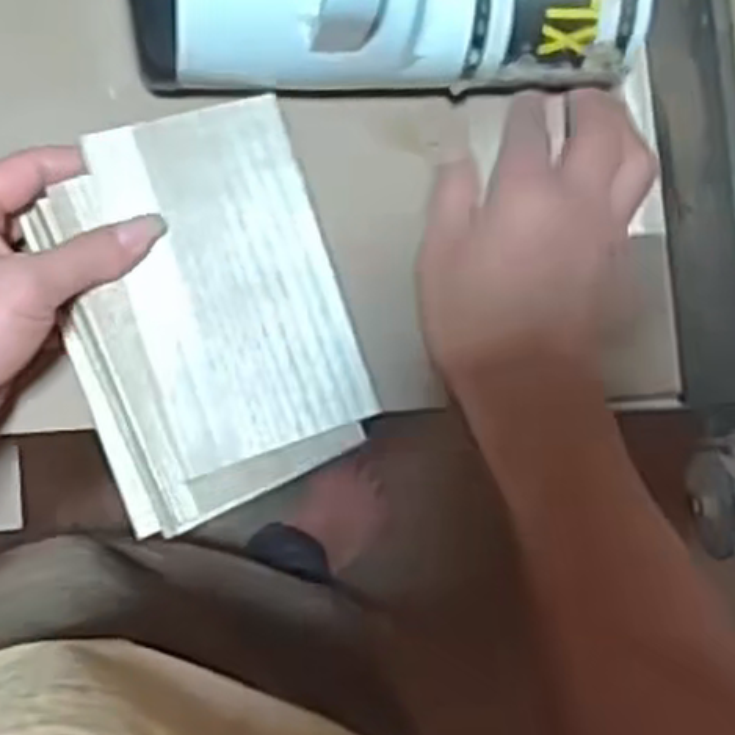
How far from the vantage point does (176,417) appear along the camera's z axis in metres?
0.492

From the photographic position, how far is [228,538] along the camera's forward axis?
1340 mm

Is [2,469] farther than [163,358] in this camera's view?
Yes

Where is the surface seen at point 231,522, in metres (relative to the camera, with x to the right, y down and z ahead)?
(-0.162, 0.181, 1.339)

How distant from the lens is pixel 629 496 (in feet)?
1.601

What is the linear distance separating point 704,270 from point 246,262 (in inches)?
8.52

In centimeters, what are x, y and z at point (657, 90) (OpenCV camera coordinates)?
(14.5, -14.1, 58.7)

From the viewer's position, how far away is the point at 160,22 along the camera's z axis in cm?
46.8

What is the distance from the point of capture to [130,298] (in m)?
0.489

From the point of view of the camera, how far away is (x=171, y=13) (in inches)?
18.28

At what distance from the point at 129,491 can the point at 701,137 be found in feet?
1.027

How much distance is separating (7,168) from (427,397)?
226mm

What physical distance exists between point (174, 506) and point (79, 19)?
0.255m

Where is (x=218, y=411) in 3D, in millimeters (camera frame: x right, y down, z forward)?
(-66, 19, 501)

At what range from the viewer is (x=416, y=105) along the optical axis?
57.9 cm

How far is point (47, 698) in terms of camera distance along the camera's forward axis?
0.969ft

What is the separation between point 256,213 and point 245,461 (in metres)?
0.114

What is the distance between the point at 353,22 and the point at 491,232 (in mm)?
109

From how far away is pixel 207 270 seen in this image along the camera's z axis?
50.8 centimetres

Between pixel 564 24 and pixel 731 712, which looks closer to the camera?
pixel 731 712

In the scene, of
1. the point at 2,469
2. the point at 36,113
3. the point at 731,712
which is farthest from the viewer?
the point at 2,469

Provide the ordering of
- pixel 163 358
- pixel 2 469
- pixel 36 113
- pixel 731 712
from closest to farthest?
pixel 731 712
pixel 163 358
pixel 36 113
pixel 2 469
